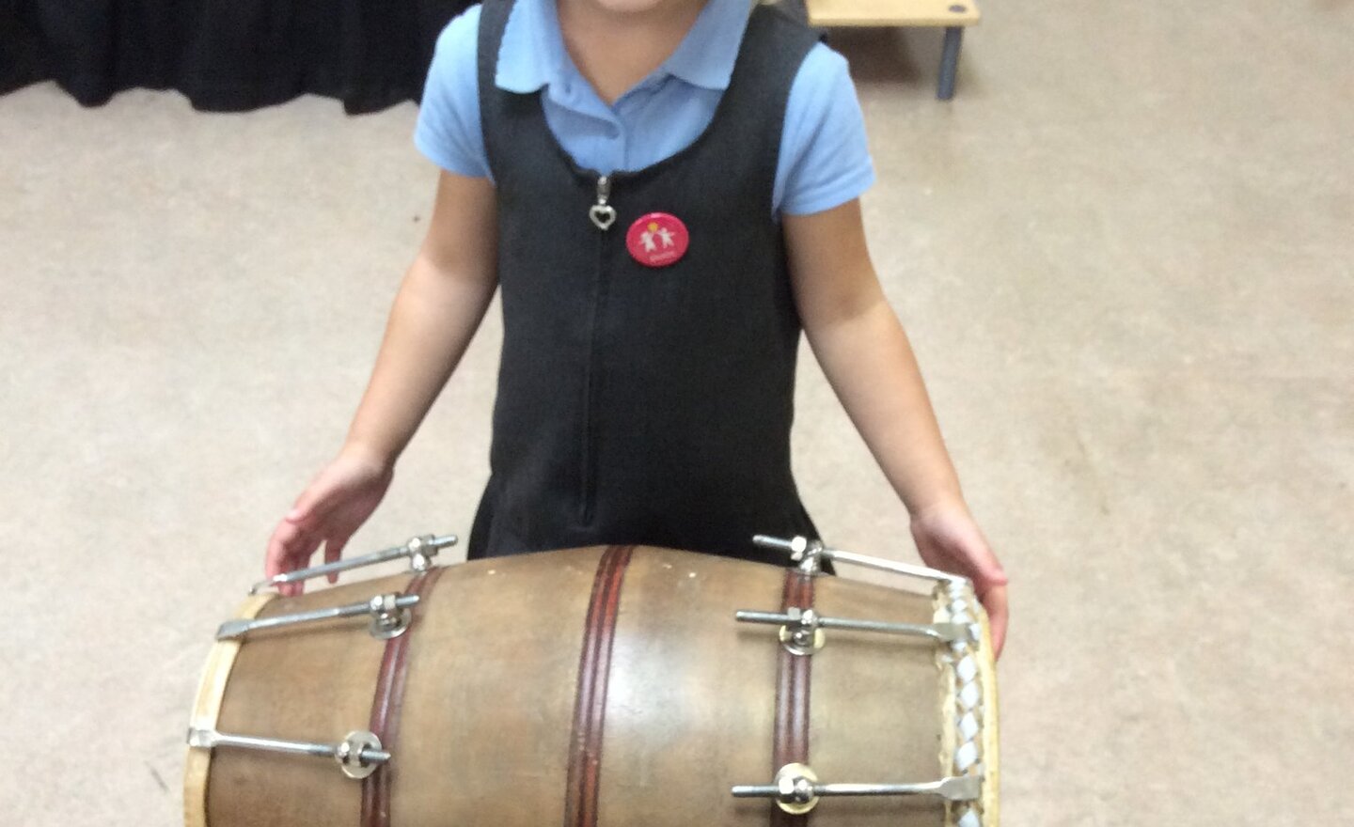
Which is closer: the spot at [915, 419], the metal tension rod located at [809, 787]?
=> The metal tension rod located at [809, 787]
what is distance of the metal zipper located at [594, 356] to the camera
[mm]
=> 1082 mm
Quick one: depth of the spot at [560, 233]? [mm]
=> 1056 mm
